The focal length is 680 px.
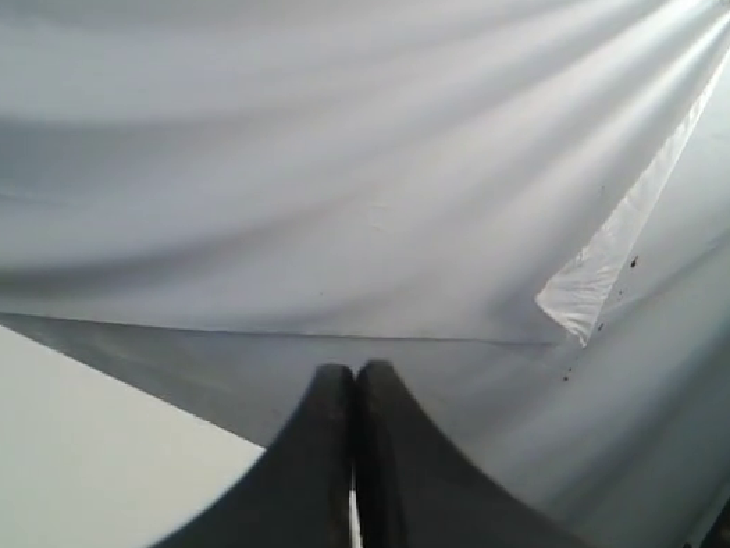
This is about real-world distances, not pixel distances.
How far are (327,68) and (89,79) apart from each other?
1.228 feet

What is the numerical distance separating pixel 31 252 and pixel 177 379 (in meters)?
0.34

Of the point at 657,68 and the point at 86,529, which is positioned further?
the point at 657,68

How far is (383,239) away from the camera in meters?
1.26

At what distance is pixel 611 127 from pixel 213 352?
2.779 feet

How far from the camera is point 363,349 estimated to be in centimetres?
133.5

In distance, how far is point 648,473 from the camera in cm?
154.2

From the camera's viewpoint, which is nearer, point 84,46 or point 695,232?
point 84,46

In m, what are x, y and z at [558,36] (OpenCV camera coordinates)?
(0.342, -0.421, 1.221)

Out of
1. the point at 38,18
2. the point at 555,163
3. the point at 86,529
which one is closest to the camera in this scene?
the point at 86,529

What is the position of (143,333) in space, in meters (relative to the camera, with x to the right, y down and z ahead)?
(-0.392, 0.105, 1.210)

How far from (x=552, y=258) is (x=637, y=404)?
0.40 meters

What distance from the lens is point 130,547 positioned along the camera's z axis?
487mm

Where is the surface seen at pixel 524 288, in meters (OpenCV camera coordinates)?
(0.310, 0.028, 1.339)

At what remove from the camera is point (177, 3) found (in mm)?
1043

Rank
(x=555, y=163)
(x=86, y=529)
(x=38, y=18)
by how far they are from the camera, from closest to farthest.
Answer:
(x=86, y=529) < (x=38, y=18) < (x=555, y=163)

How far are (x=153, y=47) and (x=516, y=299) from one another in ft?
2.62

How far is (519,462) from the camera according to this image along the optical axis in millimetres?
1481

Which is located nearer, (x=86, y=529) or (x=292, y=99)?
(x=86, y=529)

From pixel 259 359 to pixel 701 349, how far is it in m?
0.92

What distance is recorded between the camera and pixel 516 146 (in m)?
1.24

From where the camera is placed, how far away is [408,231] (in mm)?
1260

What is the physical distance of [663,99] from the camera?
51.65 inches
